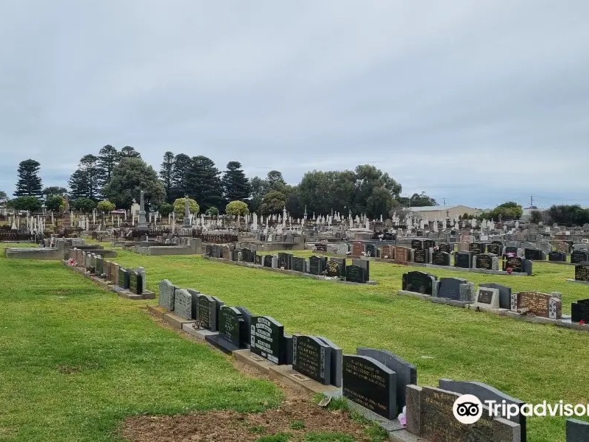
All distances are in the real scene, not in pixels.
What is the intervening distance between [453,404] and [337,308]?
350 inches

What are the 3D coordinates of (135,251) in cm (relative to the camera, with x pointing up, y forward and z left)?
(-200, 3461, 1043)

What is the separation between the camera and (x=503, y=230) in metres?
51.4

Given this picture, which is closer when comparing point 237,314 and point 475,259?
point 237,314

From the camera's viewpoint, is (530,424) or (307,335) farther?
(307,335)

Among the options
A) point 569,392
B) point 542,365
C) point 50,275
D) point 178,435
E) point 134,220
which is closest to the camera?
point 178,435

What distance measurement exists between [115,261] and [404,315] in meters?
19.1

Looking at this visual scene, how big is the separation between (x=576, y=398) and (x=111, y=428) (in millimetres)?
6067

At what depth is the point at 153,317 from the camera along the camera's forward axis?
13007 mm

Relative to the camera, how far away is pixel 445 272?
2380cm

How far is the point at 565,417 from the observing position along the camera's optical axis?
21.7 feet

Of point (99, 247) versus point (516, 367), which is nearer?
point (516, 367)

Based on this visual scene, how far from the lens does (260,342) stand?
917 cm

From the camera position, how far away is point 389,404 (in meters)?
6.17

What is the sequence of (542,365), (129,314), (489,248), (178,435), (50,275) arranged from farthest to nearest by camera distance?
(489,248) > (50,275) > (129,314) > (542,365) > (178,435)

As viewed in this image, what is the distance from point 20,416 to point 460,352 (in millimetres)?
7138

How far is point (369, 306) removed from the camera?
14757mm

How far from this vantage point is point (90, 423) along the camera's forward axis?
20.2ft

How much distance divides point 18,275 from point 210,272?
300 inches

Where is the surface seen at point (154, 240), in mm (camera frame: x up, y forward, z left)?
(-1459, 39452, 10398)

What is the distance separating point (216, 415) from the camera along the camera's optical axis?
21.5ft

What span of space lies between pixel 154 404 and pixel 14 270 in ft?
62.0

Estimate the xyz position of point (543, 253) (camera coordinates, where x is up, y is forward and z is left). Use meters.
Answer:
(-1.83, 29.88, -13.92)
